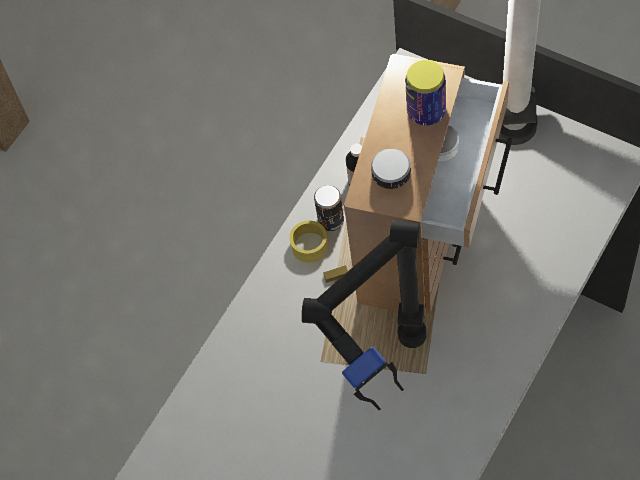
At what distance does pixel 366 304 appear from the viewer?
135.79 inches

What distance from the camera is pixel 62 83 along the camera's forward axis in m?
4.98

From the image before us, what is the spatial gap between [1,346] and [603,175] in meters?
2.02

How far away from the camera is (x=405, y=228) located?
2.91 m

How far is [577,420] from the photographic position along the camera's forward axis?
13.872 ft

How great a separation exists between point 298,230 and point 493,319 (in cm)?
52.9

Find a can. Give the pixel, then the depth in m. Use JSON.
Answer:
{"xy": [390, 168], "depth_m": 3.042}

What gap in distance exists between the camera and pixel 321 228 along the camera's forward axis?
3512 mm

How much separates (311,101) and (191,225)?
60.9 centimetres

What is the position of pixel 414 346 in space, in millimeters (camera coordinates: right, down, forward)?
(224, 252, 3376)

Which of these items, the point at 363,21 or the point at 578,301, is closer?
the point at 578,301

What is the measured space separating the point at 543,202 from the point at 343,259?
0.52m

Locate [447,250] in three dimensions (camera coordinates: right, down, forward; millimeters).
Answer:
(312, 26, 3495)

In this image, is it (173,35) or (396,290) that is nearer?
(396,290)

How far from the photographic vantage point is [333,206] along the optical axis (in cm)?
345.7

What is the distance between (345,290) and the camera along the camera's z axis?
293.2 centimetres

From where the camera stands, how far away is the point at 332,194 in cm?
346.9

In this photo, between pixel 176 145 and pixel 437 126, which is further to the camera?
pixel 176 145
